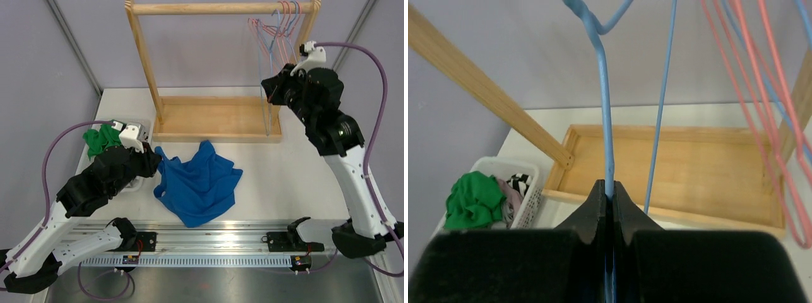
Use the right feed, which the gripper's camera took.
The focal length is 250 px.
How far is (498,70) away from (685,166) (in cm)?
67.3

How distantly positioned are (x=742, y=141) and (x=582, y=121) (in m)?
0.498

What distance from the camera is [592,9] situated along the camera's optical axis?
0.539m

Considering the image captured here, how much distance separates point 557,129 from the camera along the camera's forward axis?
87.8 cm

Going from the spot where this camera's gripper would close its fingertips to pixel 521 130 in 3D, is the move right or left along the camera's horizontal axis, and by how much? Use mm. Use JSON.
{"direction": "left", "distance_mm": 207}

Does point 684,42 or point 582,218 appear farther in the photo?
point 684,42

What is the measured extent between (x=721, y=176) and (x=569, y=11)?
20.51 inches

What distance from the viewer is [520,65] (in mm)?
766

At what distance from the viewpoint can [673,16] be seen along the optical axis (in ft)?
1.625

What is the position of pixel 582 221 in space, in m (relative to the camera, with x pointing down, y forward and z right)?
(0.024, 0.086, -0.010)

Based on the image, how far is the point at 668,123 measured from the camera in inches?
28.54

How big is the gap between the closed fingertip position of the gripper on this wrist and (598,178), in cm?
56.0

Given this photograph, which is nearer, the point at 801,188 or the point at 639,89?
the point at 801,188

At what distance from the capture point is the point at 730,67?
22.79 inches

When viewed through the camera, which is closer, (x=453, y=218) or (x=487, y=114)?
(x=453, y=218)

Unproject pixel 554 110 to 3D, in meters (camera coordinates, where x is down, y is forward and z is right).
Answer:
(-0.167, 0.936, -0.219)

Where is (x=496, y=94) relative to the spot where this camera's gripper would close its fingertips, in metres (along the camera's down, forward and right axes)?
(-0.140, 0.350, -0.234)

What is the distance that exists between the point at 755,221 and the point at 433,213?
2.945 ft

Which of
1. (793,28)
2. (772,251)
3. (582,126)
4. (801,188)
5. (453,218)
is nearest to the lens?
(772,251)

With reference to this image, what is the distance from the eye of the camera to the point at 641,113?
78.1 centimetres

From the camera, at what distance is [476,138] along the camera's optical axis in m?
0.884

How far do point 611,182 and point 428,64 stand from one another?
0.854 m

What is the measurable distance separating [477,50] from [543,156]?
38.3cm

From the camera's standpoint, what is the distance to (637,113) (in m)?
0.787

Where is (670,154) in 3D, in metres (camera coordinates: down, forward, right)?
(0.002, 0.663, 0.156)

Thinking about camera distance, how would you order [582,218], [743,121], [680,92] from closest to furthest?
[582,218] < [743,121] < [680,92]

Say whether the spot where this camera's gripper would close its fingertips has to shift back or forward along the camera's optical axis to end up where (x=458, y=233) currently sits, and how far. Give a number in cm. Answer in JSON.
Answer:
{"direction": "back", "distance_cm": 11.5}
